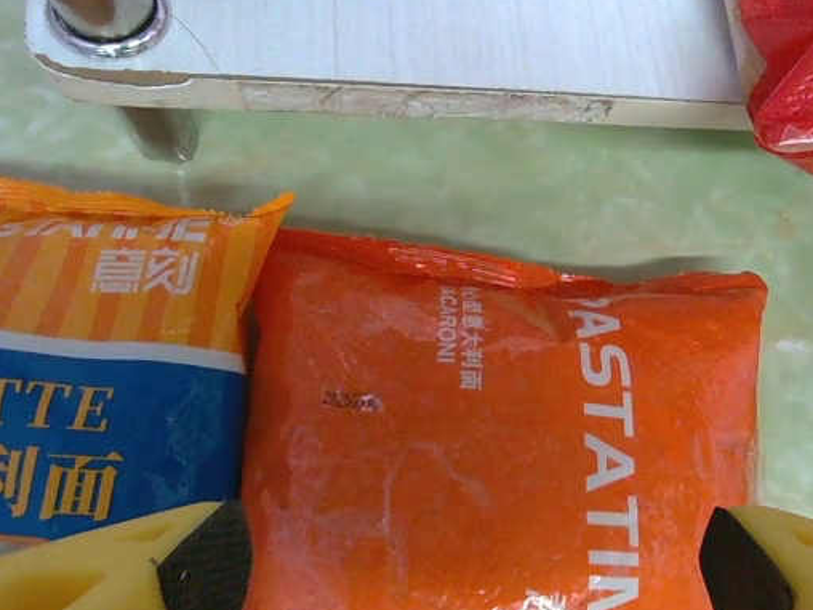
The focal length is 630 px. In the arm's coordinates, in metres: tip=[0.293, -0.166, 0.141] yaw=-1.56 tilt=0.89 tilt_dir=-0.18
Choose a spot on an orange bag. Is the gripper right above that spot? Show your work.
Orange bag: pixel (487, 447)
Going straight down, the gripper lands at: (415, 513)
Gap right in the picture: about 0.019 m
Gap up in the picture: about 0.018 m
Picture right, in the arm's axes = (cos(yaw), sin(yaw)) = (cos(-1.56), sin(-1.56)) = (0.011, -1.000)
Picture up, in the arm's axes = (-sin(yaw), cos(yaw)) = (1.000, 0.011)
Move = gap right * picture right + gap up * picture up = 0.019 * (0.011, -1.000) + 0.018 * (1.000, 0.011) = (0.018, -0.019) m
Target = tip + move = (0.293, -0.166) + (0.018, -0.019) = (0.311, -0.185) m
Distance to move = sqrt(0.018^2 + (-0.019)^2) = 0.026 m
Lined up (within 0.02 m)? 0.026 >= 0.02, so no
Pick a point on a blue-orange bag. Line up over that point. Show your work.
Blue-orange bag: pixel (87, 381)
Going straight down, the gripper lands at: (415, 513)
Gap right in the picture: about -0.085 m
Gap up in the picture: about 0.030 m
Picture right, in the arm's axes = (cos(yaw), sin(yaw)) = (cos(-1.56), sin(-1.56)) = (0.011, -1.000)
Picture up, in the arm's axes = (-sin(yaw), cos(yaw)) = (1.000, 0.011)
Move = gap right * picture right + gap up * picture up = -0.085 * (0.011, -1.000) + 0.030 * (1.000, 0.011) = (0.029, 0.085) m
Target = tip + move = (0.293, -0.166) + (0.029, 0.085) = (0.322, -0.081) m
Distance to move = sqrt(0.029^2 + 0.085^2) = 0.090 m
Lined up before the move (within 0.02 m)? 0.090 >= 0.02, so no
